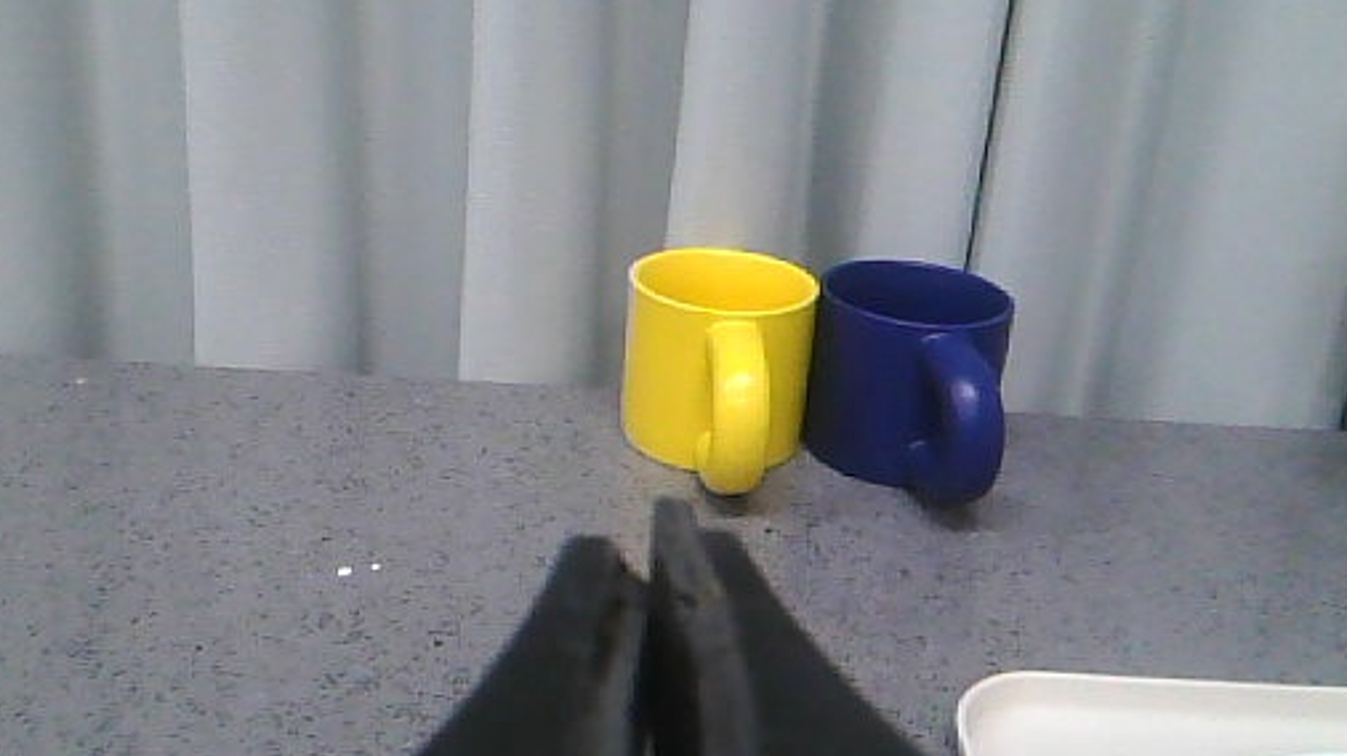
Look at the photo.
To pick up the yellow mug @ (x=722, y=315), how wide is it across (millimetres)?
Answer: 83 mm
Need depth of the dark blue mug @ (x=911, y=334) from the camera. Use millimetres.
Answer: 570 mm
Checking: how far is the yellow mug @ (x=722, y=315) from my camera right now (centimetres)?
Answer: 57 cm
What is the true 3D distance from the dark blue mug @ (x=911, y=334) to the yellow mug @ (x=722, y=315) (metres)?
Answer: 0.08 m
